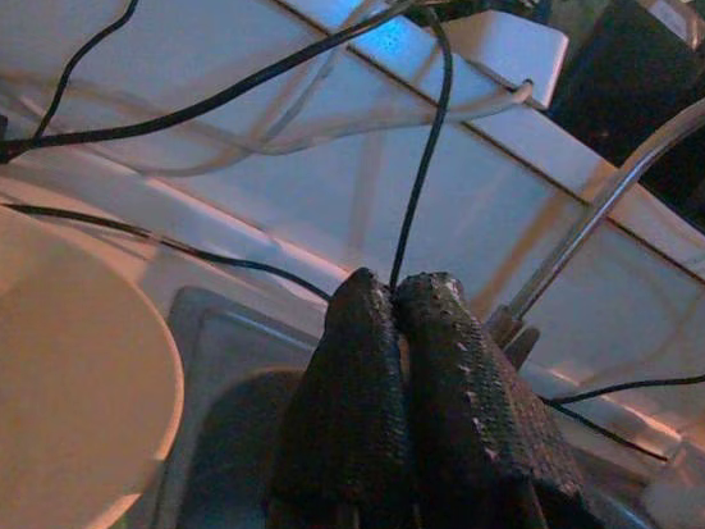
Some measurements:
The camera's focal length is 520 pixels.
Pixel (443, 329) has a depth from the camera of 7.4 cm.
The depth of pixel (78, 292) is 20.1 cm.
As for pixel (427, 461) and pixel (86, 261), the farther away is pixel (86, 261).
By my estimate, pixel (268, 3) is 33.5 cm from the camera.
Relative to the camera, pixel (630, 264) sits at a depth of 49.1 cm.
From where the picture was taken, pixel (695, 495) is about 48.1 cm away.
In the real scene, pixel (427, 461) and pixel (86, 261) are separated by 18.5 cm, point to point.
